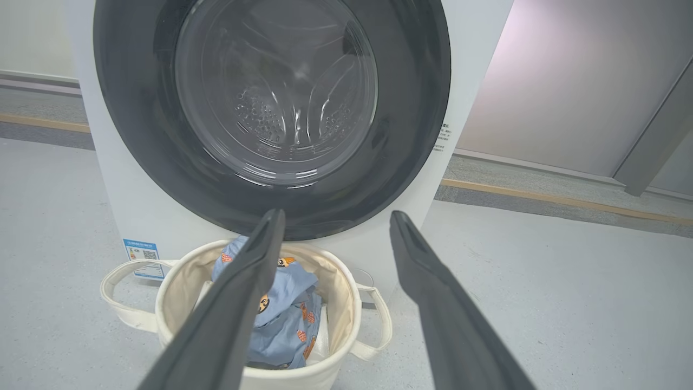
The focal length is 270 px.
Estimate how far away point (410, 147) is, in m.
0.419
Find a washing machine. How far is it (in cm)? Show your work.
Pixel: (285, 104)
Endpoints: (96, 148), (453, 148)
Apparent size = 453 - 96 = 357 px
Real size ≈ 61.3 cm
Depth = focal length · real size / apparent size = 270 · 61.3 / 357 = 46.4 cm
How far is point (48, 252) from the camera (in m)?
0.681
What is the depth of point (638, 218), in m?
1.389
